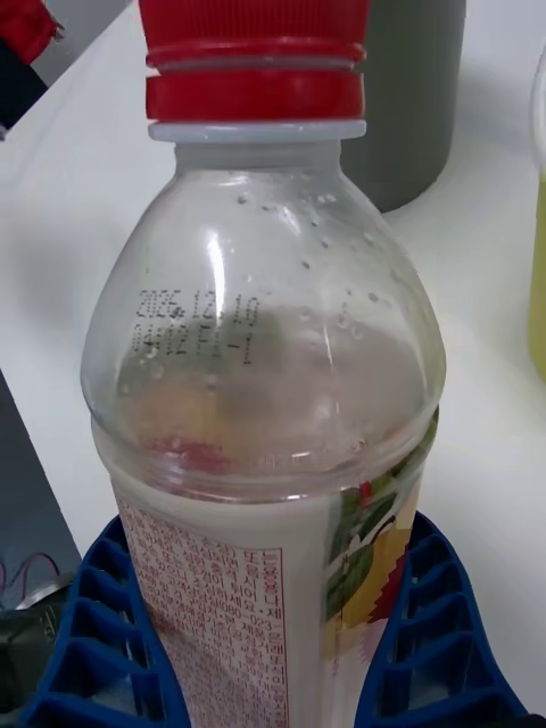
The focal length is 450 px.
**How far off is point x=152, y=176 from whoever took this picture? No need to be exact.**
586mm.

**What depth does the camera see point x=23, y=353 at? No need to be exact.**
566mm.

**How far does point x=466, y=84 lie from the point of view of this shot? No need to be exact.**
447mm.

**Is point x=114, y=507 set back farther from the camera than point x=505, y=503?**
Yes.

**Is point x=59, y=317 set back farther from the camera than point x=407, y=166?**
Yes.

